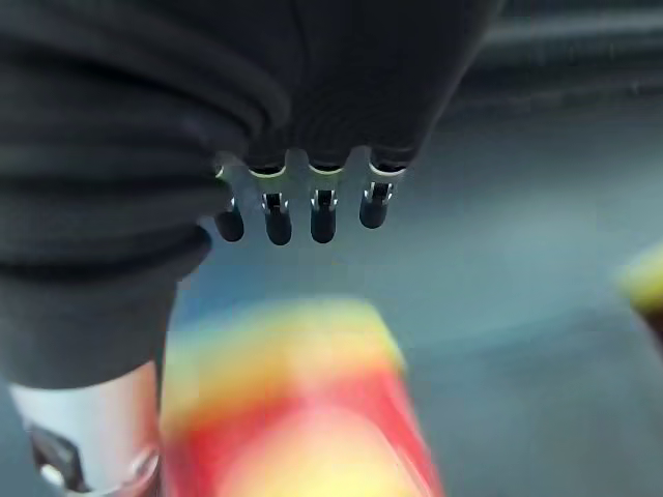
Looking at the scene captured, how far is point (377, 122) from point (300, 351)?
87 mm

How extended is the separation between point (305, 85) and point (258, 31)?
0.02 meters

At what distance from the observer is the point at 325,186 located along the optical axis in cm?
12.8

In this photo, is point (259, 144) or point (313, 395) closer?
point (259, 144)

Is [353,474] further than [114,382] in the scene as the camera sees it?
Yes

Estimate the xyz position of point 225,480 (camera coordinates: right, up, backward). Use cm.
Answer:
(-3.3, -7.8, -11.9)

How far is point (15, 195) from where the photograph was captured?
4.5 cm

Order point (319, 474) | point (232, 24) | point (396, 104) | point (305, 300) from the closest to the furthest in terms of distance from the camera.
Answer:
1. point (232, 24)
2. point (396, 104)
3. point (319, 474)
4. point (305, 300)

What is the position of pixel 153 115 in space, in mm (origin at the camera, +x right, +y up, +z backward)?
(-23, 21, -47)

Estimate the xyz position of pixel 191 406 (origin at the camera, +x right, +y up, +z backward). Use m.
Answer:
(-0.051, -0.058, -0.135)

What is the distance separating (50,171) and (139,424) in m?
0.05

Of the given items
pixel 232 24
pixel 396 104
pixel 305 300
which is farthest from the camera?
pixel 305 300

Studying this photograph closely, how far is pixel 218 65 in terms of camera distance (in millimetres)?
47

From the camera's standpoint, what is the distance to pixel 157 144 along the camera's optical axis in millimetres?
50

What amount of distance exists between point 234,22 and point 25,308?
0.06 meters

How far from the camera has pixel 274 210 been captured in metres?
0.14

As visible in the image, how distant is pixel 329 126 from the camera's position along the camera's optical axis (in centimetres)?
7.3

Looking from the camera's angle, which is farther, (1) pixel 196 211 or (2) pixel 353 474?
(2) pixel 353 474

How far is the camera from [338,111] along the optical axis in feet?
0.23

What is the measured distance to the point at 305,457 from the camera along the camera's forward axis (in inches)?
4.41

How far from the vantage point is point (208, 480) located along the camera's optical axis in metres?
0.12

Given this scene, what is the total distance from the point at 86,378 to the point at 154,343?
0.042ft

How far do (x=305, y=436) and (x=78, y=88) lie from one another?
0.368 ft
